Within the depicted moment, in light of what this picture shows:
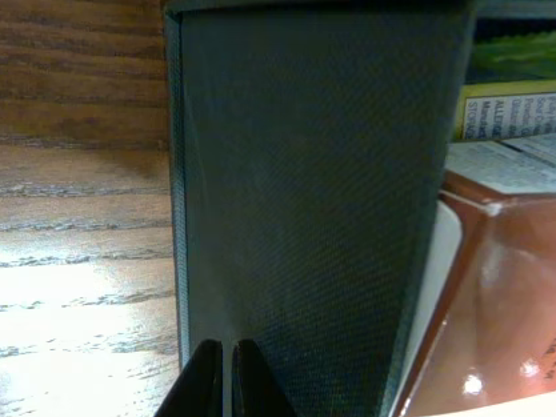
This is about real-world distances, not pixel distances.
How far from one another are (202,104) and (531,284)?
71 millimetres

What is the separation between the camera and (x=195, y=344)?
0.426 ft

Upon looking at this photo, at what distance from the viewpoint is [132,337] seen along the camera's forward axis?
0.131 metres

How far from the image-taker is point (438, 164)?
49 millimetres

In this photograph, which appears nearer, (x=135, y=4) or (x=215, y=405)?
(x=215, y=405)

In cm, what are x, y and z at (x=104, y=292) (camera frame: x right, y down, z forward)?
(-5.1, 2.4, 12.1)

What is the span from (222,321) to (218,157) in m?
0.042

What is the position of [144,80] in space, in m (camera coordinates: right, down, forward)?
(-0.034, -0.032, 0.105)

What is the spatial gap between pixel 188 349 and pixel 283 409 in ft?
0.263

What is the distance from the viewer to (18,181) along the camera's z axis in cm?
9.8

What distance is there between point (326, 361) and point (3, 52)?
0.091 metres

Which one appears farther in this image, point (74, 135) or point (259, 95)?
point (74, 135)

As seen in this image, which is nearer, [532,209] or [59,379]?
[532,209]

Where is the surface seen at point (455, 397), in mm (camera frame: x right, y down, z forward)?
(25, 27, 66)

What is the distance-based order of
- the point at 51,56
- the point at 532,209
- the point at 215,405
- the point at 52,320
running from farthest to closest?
1. the point at 52,320
2. the point at 51,56
3. the point at 215,405
4. the point at 532,209

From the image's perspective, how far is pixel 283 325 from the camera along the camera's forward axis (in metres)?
0.081

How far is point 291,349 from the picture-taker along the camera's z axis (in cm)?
8.0

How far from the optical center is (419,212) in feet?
0.169

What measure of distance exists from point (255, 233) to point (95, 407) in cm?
9.5

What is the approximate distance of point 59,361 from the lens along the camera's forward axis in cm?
12.1

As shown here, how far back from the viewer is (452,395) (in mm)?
65

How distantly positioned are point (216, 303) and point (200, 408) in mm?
47

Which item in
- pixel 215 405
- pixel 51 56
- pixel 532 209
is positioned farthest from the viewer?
pixel 51 56
